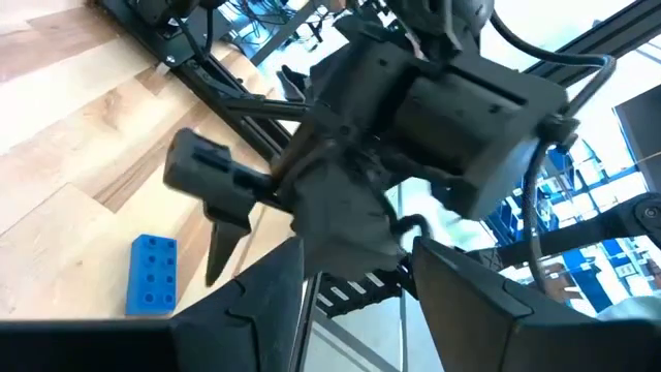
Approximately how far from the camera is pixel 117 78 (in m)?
0.37

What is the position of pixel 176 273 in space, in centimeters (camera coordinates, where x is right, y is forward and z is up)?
(-13.7, 29.2, -7.4)

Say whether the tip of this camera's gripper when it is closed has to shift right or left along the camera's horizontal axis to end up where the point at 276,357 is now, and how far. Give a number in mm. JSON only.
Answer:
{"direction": "left", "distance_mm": 22}

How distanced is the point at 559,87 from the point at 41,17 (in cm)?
45.2

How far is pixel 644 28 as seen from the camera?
13.31 inches

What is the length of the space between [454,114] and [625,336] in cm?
13.8

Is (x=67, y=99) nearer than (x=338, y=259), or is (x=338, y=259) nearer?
(x=338, y=259)

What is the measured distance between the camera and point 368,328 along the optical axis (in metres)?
1.90

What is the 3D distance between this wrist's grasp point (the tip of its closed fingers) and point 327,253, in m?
0.08

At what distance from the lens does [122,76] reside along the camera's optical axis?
373mm

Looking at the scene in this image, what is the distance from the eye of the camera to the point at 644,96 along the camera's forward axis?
3599mm

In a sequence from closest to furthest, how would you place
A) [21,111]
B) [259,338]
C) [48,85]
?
[259,338]
[21,111]
[48,85]

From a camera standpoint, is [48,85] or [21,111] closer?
[21,111]

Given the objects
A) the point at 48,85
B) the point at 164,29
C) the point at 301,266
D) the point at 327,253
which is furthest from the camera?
the point at 164,29

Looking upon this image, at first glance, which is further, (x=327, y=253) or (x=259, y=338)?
(x=327, y=253)

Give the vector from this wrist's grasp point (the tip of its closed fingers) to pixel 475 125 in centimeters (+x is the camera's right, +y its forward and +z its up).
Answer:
(5.7, 4.7, 4.9)

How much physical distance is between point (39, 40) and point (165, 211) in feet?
0.66

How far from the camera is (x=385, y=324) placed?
80.73 inches

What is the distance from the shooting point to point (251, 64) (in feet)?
2.01

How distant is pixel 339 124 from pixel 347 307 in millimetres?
552

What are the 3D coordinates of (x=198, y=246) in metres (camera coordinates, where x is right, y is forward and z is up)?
(-0.139, 0.346, -0.059)

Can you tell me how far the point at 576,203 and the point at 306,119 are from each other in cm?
494.1

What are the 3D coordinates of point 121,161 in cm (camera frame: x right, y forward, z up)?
(-20.6, 32.4, 2.7)

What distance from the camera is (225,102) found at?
1.509 ft

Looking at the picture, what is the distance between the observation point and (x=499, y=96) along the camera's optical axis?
161 millimetres

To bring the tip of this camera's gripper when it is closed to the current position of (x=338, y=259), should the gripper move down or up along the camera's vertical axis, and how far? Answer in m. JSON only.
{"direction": "down", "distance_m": 0.020}

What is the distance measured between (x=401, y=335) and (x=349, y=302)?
167.1 centimetres
